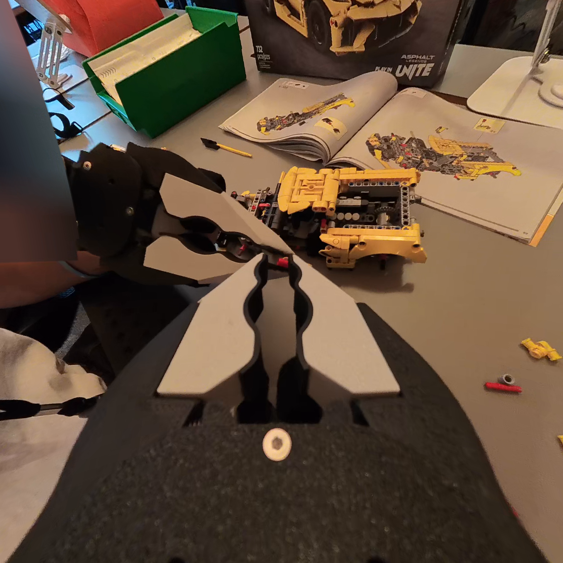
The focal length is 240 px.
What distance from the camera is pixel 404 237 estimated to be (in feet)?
0.730

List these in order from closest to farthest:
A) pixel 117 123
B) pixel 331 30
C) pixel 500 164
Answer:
pixel 500 164
pixel 331 30
pixel 117 123

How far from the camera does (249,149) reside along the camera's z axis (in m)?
0.419

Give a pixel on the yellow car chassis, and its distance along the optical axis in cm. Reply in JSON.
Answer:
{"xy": [350, 213], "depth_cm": 25.7}

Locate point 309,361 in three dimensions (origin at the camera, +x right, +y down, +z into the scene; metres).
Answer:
(0.009, 0.024, 0.072)

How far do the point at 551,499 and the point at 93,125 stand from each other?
947mm

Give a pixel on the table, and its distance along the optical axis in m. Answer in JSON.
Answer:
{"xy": [456, 304], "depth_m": 0.231}

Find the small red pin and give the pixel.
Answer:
(282,262)

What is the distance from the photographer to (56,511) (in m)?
0.044

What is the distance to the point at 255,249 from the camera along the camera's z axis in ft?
0.982

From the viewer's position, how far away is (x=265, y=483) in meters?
0.044

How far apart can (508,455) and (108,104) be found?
2.699ft

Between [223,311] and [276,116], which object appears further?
[276,116]

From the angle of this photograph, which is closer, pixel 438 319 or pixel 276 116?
pixel 438 319

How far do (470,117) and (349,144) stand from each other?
181 millimetres

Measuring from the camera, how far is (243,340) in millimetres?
78

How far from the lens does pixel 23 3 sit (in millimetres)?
691

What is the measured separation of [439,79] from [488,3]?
1330 millimetres

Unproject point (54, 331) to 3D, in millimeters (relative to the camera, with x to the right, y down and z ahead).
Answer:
(-353, 78, 368)

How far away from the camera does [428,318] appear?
23.0 centimetres
